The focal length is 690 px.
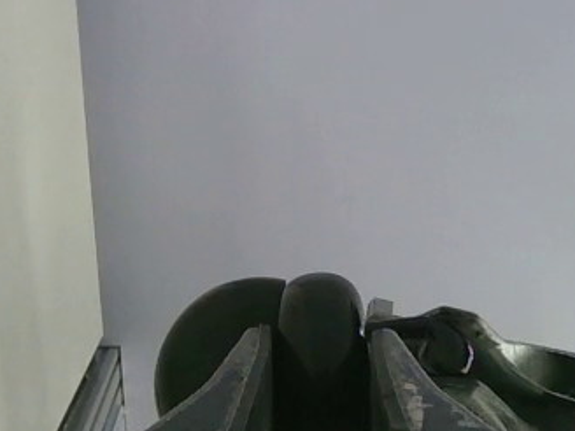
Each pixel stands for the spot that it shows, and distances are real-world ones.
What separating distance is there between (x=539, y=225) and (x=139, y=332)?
0.50m

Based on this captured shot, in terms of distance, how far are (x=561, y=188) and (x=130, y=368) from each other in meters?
0.57

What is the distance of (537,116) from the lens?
78.7cm

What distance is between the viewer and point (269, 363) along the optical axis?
0.12 m

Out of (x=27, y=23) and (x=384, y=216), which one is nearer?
(x=27, y=23)

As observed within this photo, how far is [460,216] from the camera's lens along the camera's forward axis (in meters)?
0.81

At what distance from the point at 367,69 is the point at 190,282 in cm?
32.0

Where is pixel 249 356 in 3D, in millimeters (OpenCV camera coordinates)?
(-7, 25, 122)

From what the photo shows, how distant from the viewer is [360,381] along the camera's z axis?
0.455 ft

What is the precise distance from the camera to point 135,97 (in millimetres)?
761

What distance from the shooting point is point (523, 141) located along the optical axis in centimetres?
79.3

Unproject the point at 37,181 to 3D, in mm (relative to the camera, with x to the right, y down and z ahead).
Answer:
(-188, -25, 530)

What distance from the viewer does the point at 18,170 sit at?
48.6cm

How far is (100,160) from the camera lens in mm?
773

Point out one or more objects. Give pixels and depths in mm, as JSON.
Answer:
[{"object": "round black charging case", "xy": [321, 310], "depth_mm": 142}]

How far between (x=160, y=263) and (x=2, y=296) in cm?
36.4
